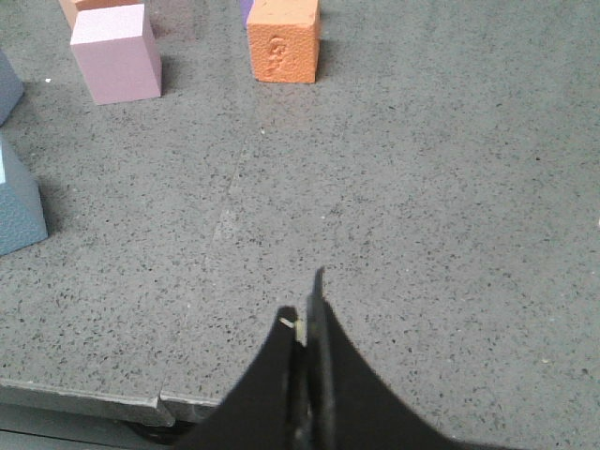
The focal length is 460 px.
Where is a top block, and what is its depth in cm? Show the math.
Position in the image: (284, 28)
Edges: (248, 41), (318, 41)
Span in pixels = 318 - 248 = 70 px
Physical span ≈ 6.3 cm
Distance from the camera = focal length × physical span / span in pixels = 460 × 6.3 / 70 = 41.4 cm
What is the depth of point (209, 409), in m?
0.257
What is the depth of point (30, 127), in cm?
41.9
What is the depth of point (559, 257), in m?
0.306
